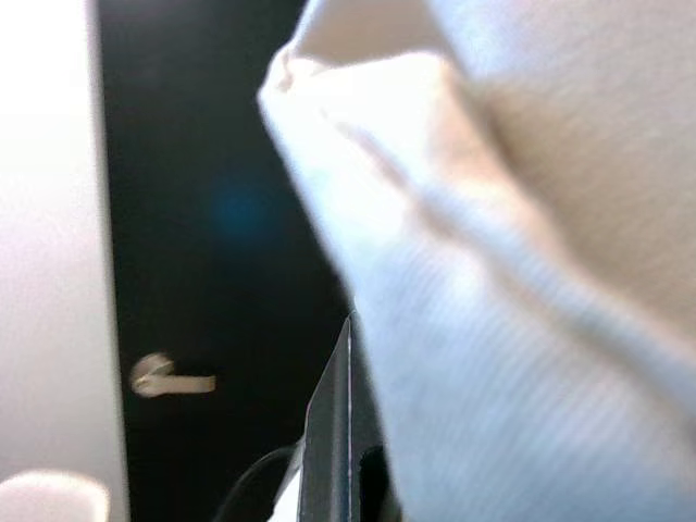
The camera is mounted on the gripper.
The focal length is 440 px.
depth of the point at [412, 302]
Use a full sentence.
Seen from the camera, the point at [412, 302] lies at a depth of 6.2 cm.
depth of the point at [339, 410]
Use a full sentence.
Seen from the camera, the point at [339, 410] lies at a depth of 7.0 cm.
depth of the point at [498, 47]
Use a full sentence.
Seen from the camera, the point at [498, 47] lies at a depth of 6.9 cm.
depth of the point at [363, 498]
Use a full sentence.
Seen from the camera, the point at [363, 498] lies at a depth of 6.3 cm.
